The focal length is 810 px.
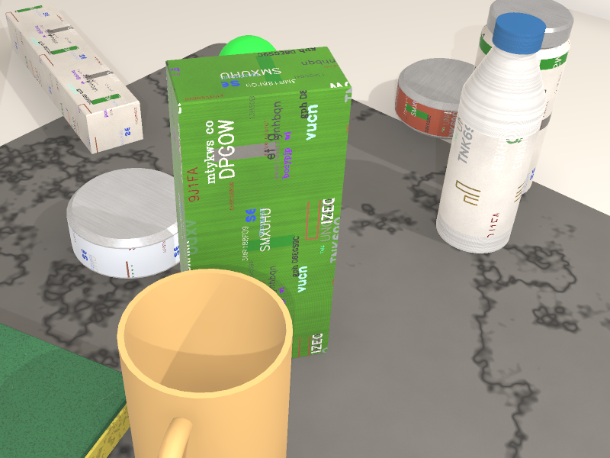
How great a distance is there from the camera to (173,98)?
376 millimetres

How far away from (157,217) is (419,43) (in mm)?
397

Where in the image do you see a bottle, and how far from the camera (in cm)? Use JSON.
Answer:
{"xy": [494, 138], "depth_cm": 51.4}

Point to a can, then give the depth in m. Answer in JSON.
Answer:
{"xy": [125, 224], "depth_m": 0.528}

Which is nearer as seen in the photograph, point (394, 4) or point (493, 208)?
point (493, 208)

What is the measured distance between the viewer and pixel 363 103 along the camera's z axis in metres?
0.725

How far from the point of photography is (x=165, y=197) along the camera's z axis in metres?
0.551

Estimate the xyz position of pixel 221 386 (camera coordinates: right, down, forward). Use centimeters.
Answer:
(-4.7, 8.9, 45.8)

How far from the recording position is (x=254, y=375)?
0.441 meters

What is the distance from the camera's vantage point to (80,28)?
2.652 feet

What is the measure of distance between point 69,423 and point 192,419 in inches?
3.92

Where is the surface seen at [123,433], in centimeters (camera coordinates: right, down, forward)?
(-9.9, 11.2, 44.4)

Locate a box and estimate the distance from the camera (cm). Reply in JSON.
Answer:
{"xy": [75, 79], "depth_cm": 66.1}

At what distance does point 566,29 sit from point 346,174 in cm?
19.6

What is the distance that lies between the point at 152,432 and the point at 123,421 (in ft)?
0.252

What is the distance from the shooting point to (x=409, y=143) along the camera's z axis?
26.71 inches

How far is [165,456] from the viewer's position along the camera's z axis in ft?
1.105

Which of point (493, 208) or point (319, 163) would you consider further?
point (493, 208)

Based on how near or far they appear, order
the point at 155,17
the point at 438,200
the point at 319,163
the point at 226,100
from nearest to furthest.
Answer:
the point at 226,100
the point at 319,163
the point at 438,200
the point at 155,17

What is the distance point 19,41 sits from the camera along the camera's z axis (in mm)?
734
